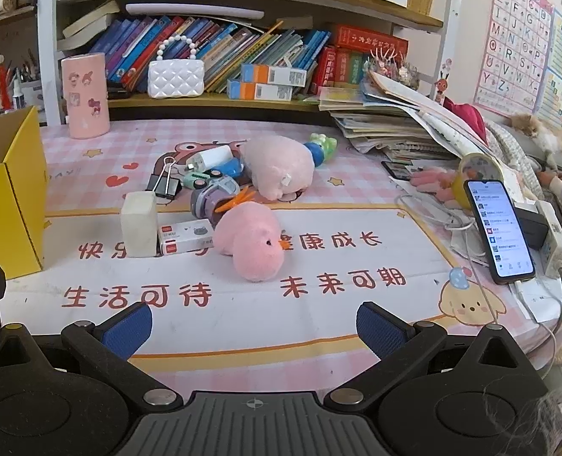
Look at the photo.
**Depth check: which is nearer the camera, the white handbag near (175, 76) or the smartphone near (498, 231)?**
the smartphone

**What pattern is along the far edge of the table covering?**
Pink and white checks

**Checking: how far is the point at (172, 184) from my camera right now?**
37.2 cm

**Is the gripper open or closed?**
The gripper is open, with its two jaws spread wide apart.

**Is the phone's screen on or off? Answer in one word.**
On

